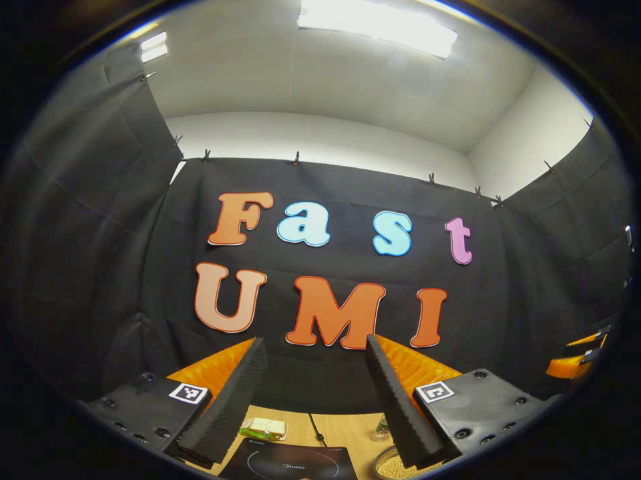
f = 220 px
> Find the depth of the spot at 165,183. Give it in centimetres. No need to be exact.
93 centimetres.
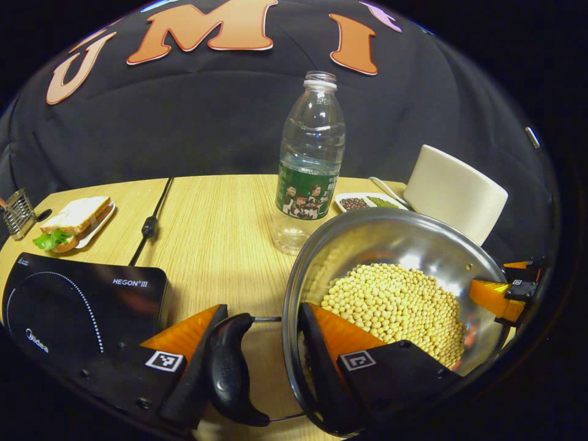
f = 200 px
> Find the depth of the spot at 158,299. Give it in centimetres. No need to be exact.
11 centimetres.
